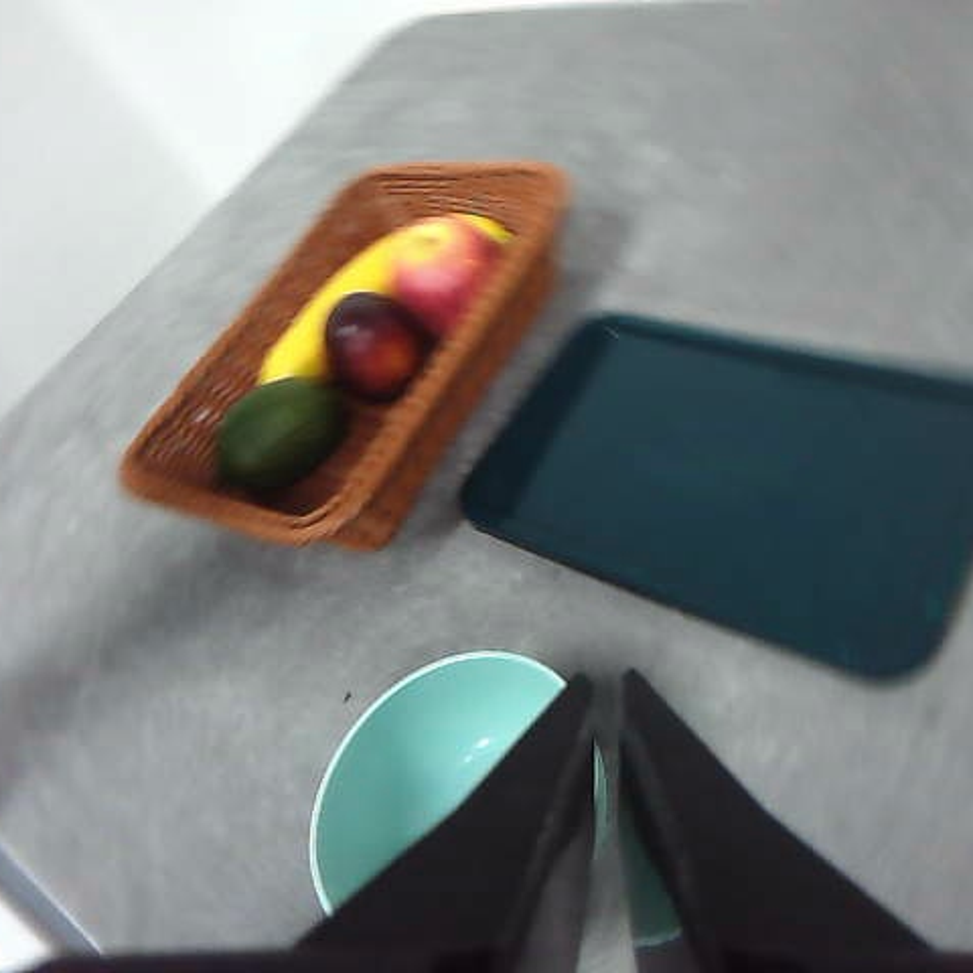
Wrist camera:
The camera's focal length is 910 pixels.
> Give the straight-line distance between the maroon fruit and the tool tip.
A. 94.7 cm
B. 21.2 cm
C. 44.8 cm
C
> Is the wicker basket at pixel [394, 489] leftward or rightward of the gripper?
A. left
B. right
A
> left or right of the jaws: the avocado
A. left
B. right
A
